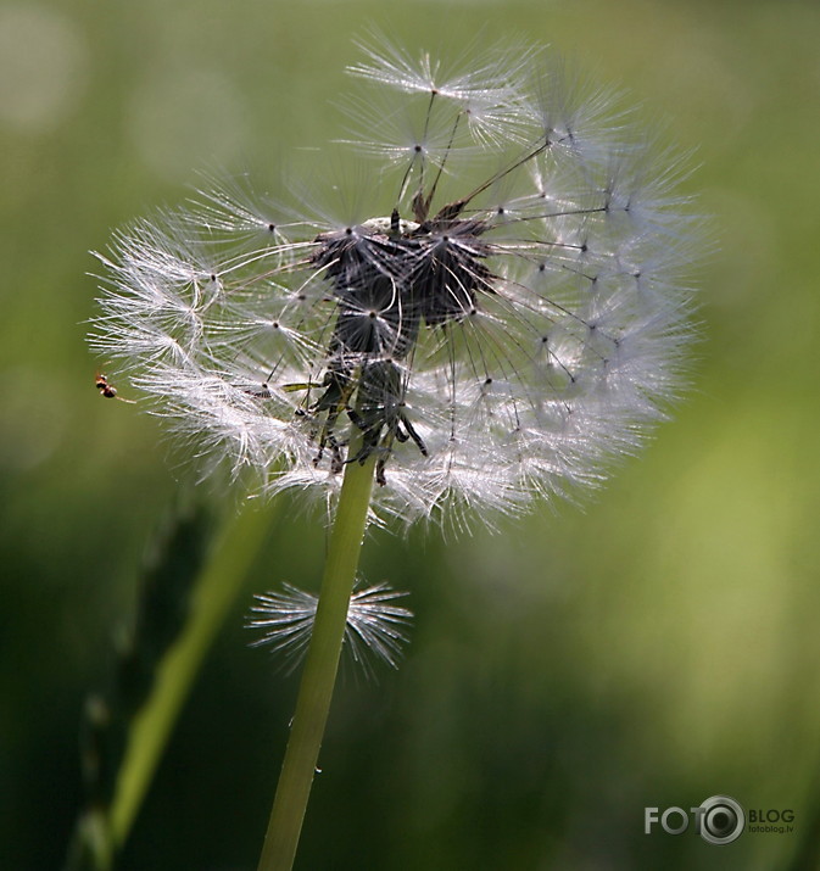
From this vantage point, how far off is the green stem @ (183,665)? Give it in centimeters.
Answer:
The range from the camera to the green stem @ (183,665) is 14.9 cm.
